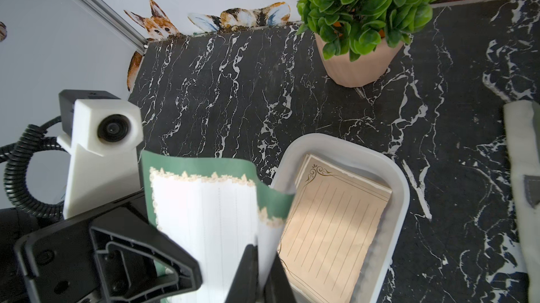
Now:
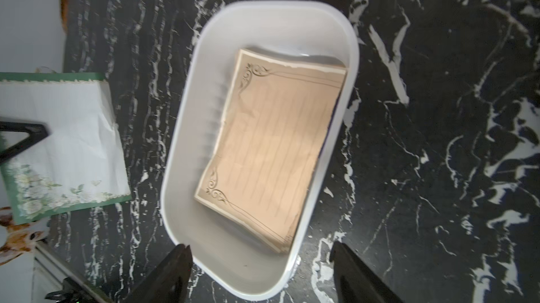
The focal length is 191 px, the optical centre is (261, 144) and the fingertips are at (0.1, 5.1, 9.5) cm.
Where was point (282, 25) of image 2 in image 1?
[346, 149]
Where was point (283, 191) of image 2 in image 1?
[339, 270]
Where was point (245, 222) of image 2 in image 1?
[302, 291]
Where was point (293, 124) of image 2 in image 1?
[349, 217]
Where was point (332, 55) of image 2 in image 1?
[380, 176]
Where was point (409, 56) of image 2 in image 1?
[430, 187]
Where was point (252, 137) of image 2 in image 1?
[313, 220]
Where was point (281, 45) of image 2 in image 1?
[340, 157]
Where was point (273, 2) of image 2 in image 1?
[345, 141]
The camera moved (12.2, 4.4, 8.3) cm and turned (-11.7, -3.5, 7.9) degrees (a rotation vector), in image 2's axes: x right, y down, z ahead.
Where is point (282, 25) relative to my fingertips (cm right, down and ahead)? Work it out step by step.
Match in image 1: (346, 149)
Lens distortion: small
Without the rotation = (346, 149) rotated by (11.7, 3.5, -7.9) degrees = (360, 96)
Shift in x = 360 - 282 = 78 px
Pixels from centre = 360 - 261 = 99 px
Depth = (focal length * move right - pixels from centre * move ahead) / shift = (191 * 12.2 - 99 * 8.3) / 78 = (2330.2 - 821.7) / 78 = 1508.5 / 78 = 19.3 cm
Right of the camera ≈ 2.2 cm
Down from the camera ≈ -11.3 cm
Offset = (right, down, depth) - fingertips = (2.2, -11.3, 19.3) - (0.1, 5.1, 9.5) = (2.1, -16.4, 9.8) cm
Would the fingertips close on that exact spot? no
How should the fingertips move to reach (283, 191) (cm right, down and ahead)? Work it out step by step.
Match in image 1: (339, 270)
Lens distortion: small
Without the rotation = (339, 270) rotated by (11.7, 3.5, -7.9) degrees = (357, 211)
Shift in x = 357 - 283 = 74 px
Pixels from centre = 357 - 261 = 96 px
Depth = (focal length * move right - pixels from centre * move ahead) / shift = (191 * 12.2 - 96 * 8.3) / 74 = (2330.2 - 796.8) / 74 = 1533.4 / 74 = 20.7 cm
Right of the camera ≈ 2.4 cm
Down from the camera ≈ 4.7 cm
Offset = (right, down, depth) - fingertips = (2.4, 4.7, 20.7) - (0.1, 5.1, 9.5) = (2.3, -0.4, 11.2) cm
Would the fingertips close on that exact spot? no
